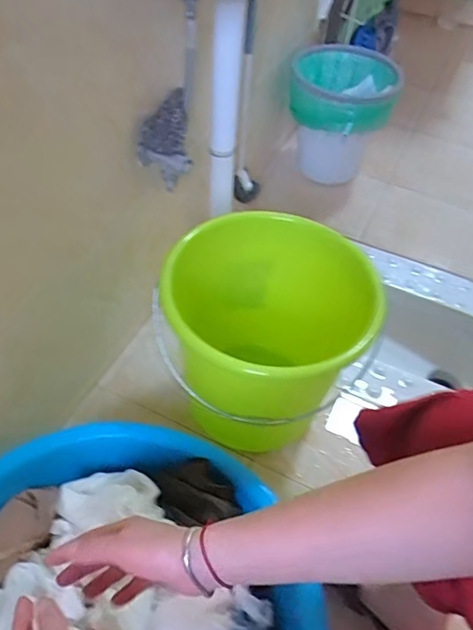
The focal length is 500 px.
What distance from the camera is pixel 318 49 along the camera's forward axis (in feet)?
3.906

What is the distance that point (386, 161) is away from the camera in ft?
4.386

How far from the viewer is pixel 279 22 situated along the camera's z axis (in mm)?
1015

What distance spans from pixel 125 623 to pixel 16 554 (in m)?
0.208

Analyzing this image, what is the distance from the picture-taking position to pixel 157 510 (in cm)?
63.9

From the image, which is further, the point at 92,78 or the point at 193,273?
the point at 193,273

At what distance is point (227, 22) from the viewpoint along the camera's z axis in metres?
0.794

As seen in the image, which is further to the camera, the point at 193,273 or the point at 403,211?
the point at 403,211

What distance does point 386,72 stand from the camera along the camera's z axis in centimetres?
119.8

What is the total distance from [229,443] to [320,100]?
0.761 meters

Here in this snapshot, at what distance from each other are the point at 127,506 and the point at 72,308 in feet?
1.098

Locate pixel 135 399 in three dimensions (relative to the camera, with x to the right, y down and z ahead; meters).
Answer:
(-0.183, 0.153, 0.905)

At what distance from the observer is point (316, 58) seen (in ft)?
3.907

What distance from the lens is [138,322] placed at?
0.960 metres

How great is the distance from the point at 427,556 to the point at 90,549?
0.875 ft

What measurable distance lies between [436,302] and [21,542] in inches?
36.65

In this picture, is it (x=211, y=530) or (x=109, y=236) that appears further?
(x=109, y=236)

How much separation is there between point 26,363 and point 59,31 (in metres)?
0.447

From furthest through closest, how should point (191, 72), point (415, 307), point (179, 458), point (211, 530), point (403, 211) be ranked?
point (403, 211)
point (415, 307)
point (191, 72)
point (179, 458)
point (211, 530)

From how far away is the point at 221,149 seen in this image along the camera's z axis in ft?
3.115

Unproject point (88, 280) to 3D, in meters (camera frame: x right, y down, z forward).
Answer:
(-0.234, -0.054, 0.797)

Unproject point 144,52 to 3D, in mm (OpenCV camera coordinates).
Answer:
(-123, -353, 674)

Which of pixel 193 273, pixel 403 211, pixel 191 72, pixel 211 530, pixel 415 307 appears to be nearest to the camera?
pixel 211 530
